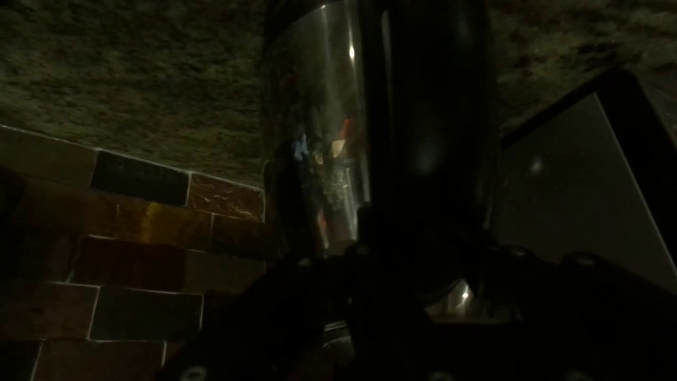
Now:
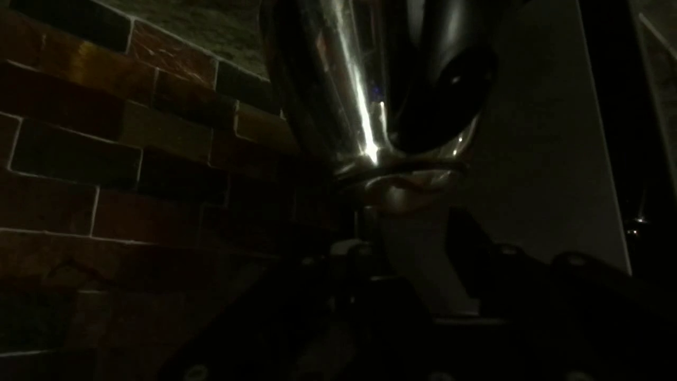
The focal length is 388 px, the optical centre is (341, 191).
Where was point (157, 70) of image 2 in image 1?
[213, 215]
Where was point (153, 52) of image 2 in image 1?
[208, 199]
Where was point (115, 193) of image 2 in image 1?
[180, 345]
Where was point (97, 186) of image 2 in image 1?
[164, 341]
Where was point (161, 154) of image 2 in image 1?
[219, 296]
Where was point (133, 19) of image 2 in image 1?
[190, 173]
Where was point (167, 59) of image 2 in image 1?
[221, 202]
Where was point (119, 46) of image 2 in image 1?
[180, 200]
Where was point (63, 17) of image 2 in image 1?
[133, 185]
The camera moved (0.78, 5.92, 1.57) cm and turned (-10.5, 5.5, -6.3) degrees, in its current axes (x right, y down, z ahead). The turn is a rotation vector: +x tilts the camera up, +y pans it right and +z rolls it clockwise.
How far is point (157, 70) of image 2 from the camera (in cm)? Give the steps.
In image 1: (213, 215)
Lens distortion: small
Corrected for the turn = (213, 215) rotated by (10.5, -5.5, 6.3) degrees = (171, 126)
Disparity in y = 126 - 70 = 56 px
Pixels from centre = 126 - 191 = -65 px
Depth = (focal length × move down - pixels from centre × move ahead) / disparity = (388 × 5.92 - (-65) × 1.57) / 56 = (2296.96 - (-102.05)) / 56 = 2399.01 / 56 = 42.8 cm
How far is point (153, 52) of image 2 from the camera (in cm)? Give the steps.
In image 1: (208, 199)
Lens distortion: small
Corrected for the turn = (208, 199) rotated by (10.5, -5.5, 6.3) degrees = (166, 109)
Disparity in y = 109 - 52 = 57 px
Pixels from centre = 109 - 191 = -82 px
Depth = (focal length × move down - pixels from centre × move ahead) / disparity = (388 × 5.92 - (-82) × 1.57) / 57 = (2296.96 - (-128.74)) / 57 = 2425.7 / 57 = 42.6 cm
